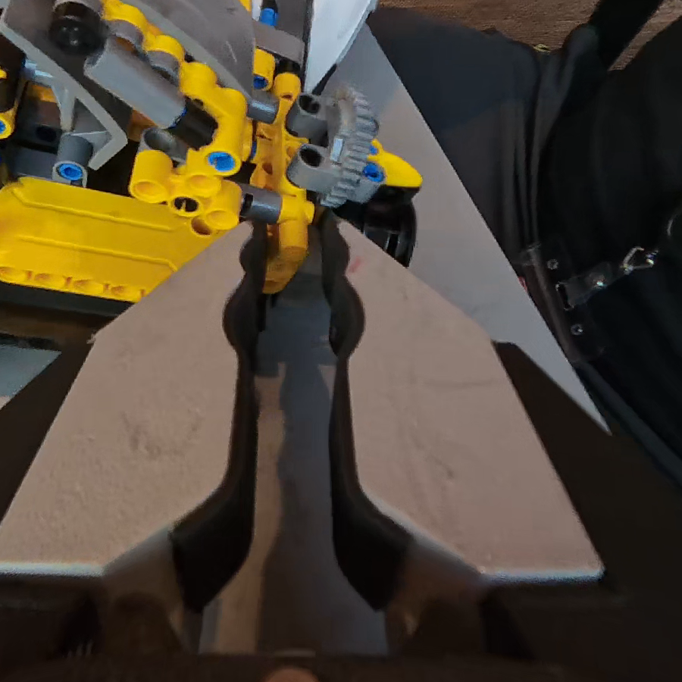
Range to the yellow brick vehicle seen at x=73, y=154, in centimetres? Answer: ~12 centimetres
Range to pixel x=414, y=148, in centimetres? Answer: ~24 centimetres
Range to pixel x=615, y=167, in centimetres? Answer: ~32 centimetres
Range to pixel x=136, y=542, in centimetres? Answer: ~7 centimetres
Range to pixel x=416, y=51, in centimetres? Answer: ~36 centimetres
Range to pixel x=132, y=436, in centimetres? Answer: ~8 centimetres
